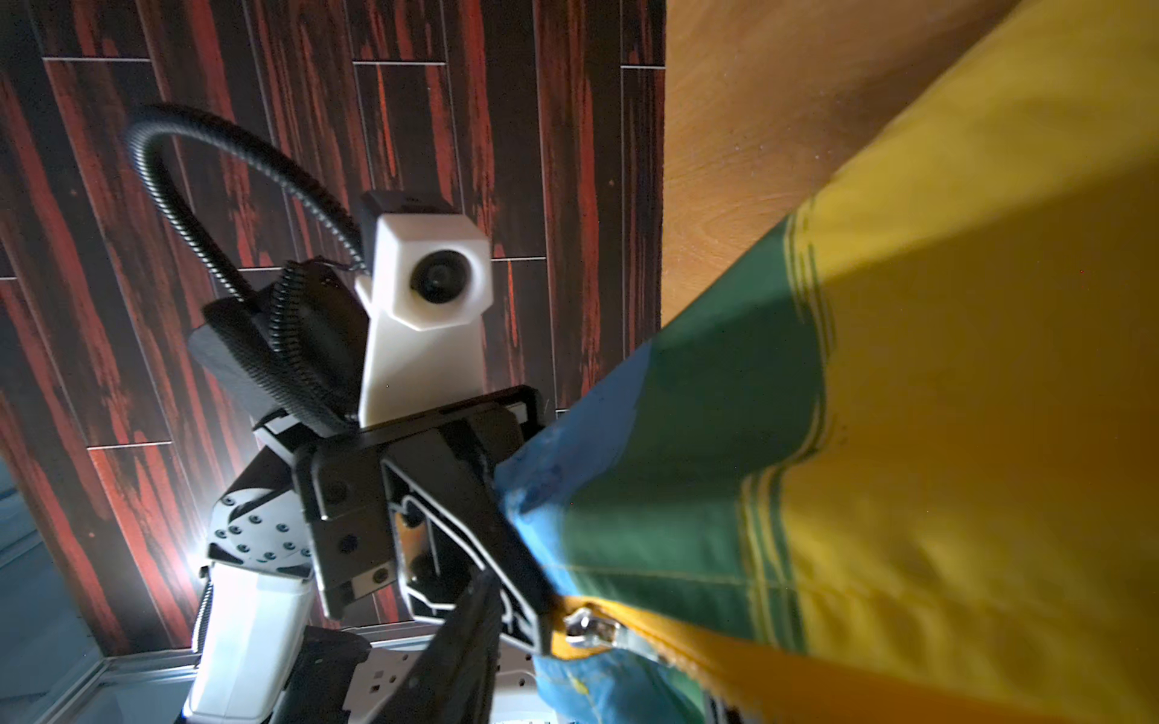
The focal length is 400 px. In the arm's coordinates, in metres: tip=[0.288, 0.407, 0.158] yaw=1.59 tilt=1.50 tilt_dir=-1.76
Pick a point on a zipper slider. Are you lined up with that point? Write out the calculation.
Zipper slider: pixel (593, 631)
Where the gripper would land, going straight down: (1136, 547)
Error right in the image ≈ 0.001 m
Error up in the image ≈ -0.011 m
Image right, in the arm's axes = (cos(yaw), sin(yaw)) = (cos(1.59), sin(1.59)) = (-0.019, 1.000)
Image up, in the arm's axes = (-sin(yaw), cos(yaw)) = (-1.000, -0.019)
Move = error right × image right + error up × image up = 0.001 × (-0.019, 1.000) + (-0.011) × (-1.000, -0.019) = (0.011, 0.001) m
Goal = tip + move = (0.288, 0.407) + (0.011, 0.001) = (0.299, 0.408) m
Distance to move = √(0.011² + 0.001²) = 0.011 m
Lined up (within 0.02 m)? 0.011 < 0.02, so yes
